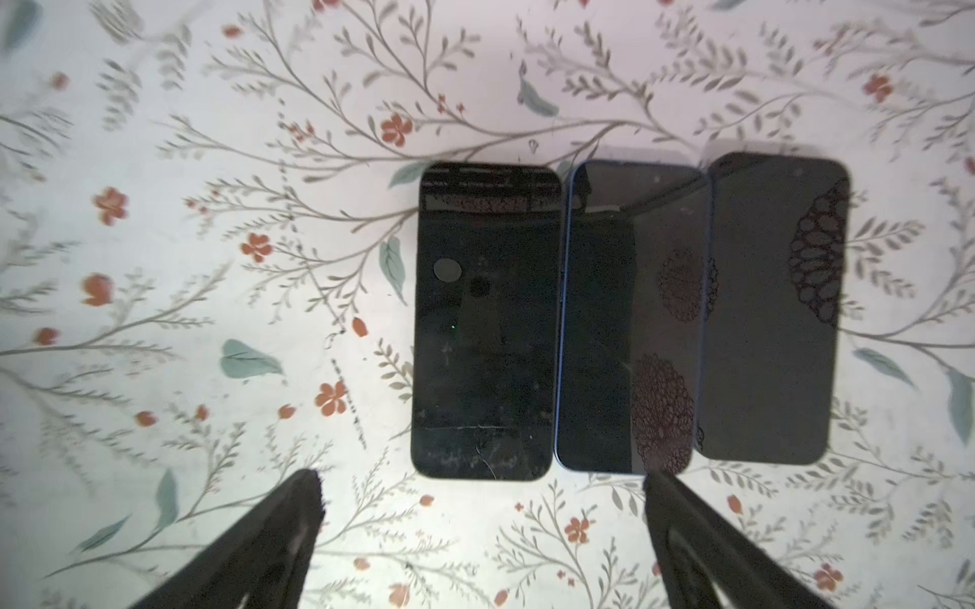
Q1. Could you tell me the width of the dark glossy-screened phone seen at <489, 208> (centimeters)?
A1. 7.2 cm

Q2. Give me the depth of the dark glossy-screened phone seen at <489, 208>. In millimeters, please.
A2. 174 mm

